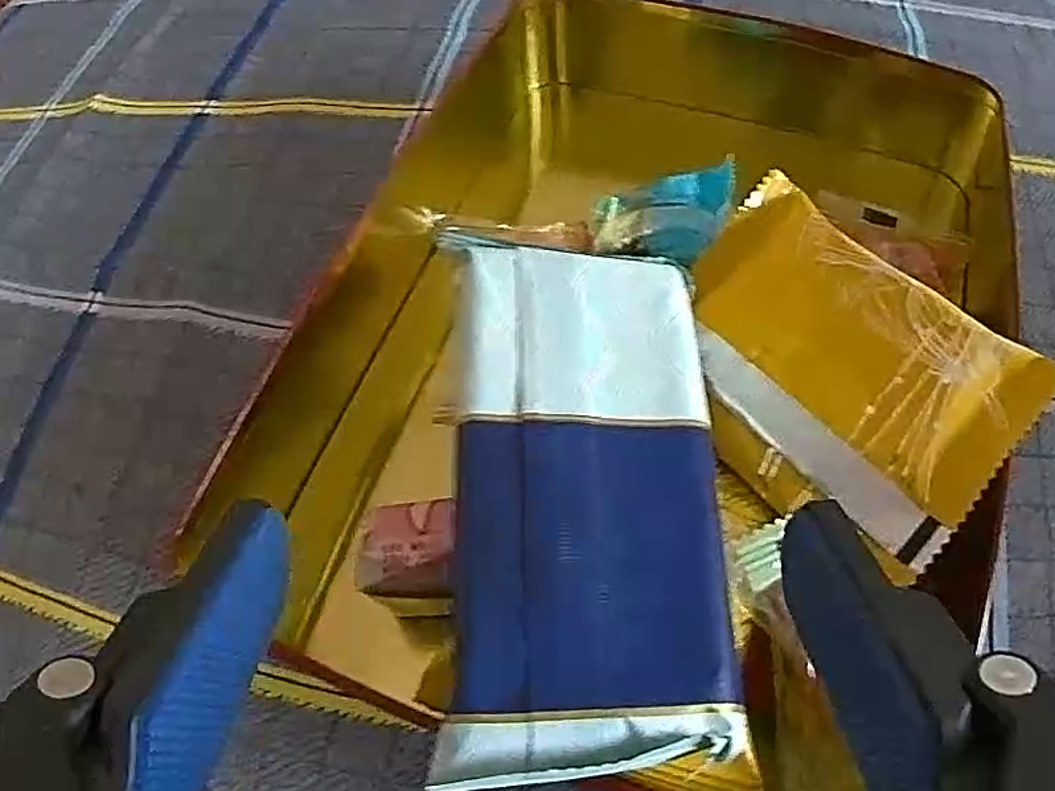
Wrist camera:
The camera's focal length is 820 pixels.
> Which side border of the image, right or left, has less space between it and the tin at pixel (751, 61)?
right
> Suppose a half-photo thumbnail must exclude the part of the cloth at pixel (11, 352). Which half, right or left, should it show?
right
